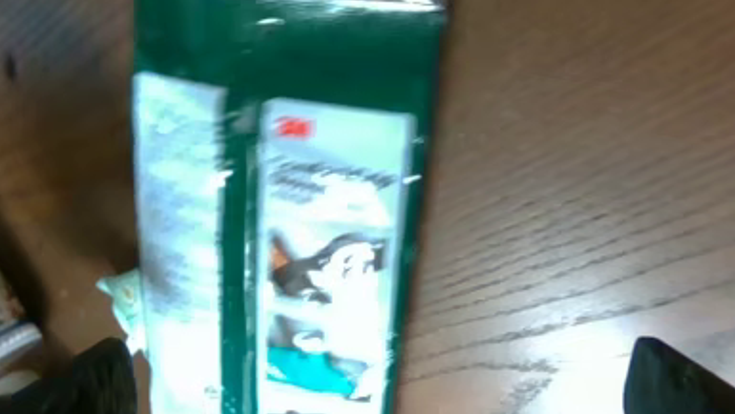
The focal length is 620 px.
Can you tell if the spot at pixel (176, 8) is closer to the camera than the spot at pixel (119, 207)? -> Yep.
Tell me the distance between the spot at pixel (594, 170) and the spot at pixel (254, 75). In mm, please. -> 138 mm.
depth from camera for the spot at pixel (594, 170)
In mm, please. -> 237 mm.
Need the farther of the spot at pixel (426, 197) and the spot at pixel (377, 56) from the camera. -> The spot at pixel (426, 197).
How far back from the lens is the spot at pixel (254, 75)? In mm, please. -> 246 mm.
How long would a straight line from the spot at pixel (176, 8) to the spot at pixel (189, 20) be? In mm, please. -> 8 mm.
Along the viewing direction, how far away is the spot at pixel (189, 20)? In mm, please. -> 250 mm.
